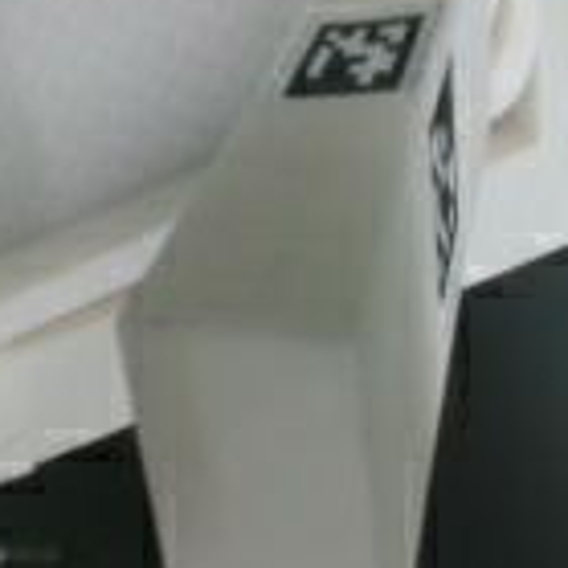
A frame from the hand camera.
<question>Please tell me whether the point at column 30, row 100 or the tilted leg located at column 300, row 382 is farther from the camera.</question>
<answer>the point at column 30, row 100</answer>
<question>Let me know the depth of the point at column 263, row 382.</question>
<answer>7.3 centimetres</answer>
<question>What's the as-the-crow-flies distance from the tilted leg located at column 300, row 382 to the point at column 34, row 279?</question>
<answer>13.2 centimetres</answer>
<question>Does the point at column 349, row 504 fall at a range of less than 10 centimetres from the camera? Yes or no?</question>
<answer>yes</answer>
